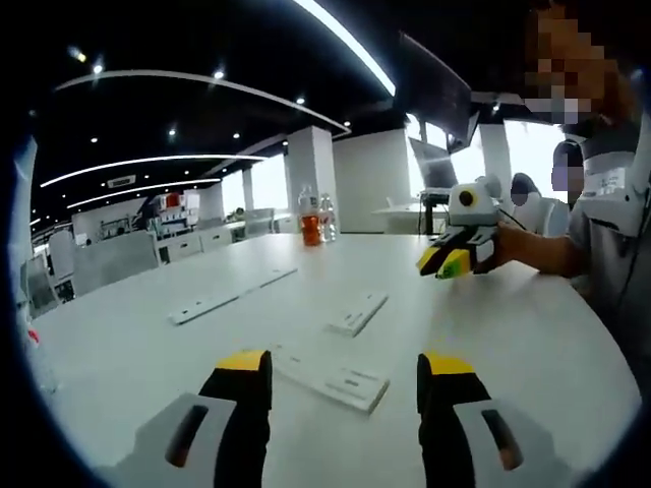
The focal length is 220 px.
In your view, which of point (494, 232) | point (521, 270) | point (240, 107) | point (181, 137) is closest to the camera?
point (494, 232)

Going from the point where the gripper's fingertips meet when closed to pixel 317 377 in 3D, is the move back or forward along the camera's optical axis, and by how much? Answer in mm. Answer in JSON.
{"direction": "forward", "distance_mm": 37}

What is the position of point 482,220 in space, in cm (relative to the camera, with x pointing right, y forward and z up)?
(20.0, 25.7, 4.5)

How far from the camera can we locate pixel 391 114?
3.746 meters

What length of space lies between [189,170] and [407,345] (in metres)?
6.865

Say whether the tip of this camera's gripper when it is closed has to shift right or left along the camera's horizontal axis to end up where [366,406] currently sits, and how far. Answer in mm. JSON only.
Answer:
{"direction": "right", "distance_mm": 20}

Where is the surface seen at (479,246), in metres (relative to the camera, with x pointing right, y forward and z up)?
(0.160, 0.215, 0.006)

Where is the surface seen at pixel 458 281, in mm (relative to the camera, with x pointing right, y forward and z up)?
(196, 325, -49)

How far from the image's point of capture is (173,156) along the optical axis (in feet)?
11.251

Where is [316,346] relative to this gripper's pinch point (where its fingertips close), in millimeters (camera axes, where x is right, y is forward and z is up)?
(-23, 83, -47)

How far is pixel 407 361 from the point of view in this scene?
0.169m

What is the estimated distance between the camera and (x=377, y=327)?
230mm

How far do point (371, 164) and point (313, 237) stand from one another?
4.417m

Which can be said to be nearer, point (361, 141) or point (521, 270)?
point (521, 270)

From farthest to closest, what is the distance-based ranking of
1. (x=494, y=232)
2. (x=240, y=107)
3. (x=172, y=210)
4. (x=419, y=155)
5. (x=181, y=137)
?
1. (x=172, y=210)
2. (x=181, y=137)
3. (x=240, y=107)
4. (x=419, y=155)
5. (x=494, y=232)

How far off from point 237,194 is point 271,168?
1.441 metres

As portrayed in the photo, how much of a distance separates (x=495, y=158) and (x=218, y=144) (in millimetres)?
6110

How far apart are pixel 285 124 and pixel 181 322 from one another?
4601 millimetres

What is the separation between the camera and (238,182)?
5.672m

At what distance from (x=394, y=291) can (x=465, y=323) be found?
0.431 ft

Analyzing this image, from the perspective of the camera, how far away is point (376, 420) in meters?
0.112

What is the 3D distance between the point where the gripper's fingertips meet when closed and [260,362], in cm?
5.3

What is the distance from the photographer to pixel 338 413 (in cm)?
12.2

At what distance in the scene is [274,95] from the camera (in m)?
2.439

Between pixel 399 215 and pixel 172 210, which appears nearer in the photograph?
pixel 399 215

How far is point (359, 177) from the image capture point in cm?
480.3
